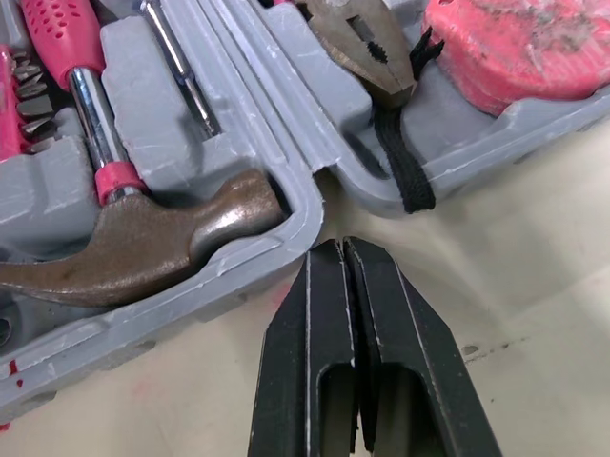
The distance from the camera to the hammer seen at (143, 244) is 9.0 centimetres.
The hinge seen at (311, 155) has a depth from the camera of 9.8 centimetres.
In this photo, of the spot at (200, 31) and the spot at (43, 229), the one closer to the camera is the spot at (43, 229).
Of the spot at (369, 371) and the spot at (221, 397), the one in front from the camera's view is the spot at (369, 371).
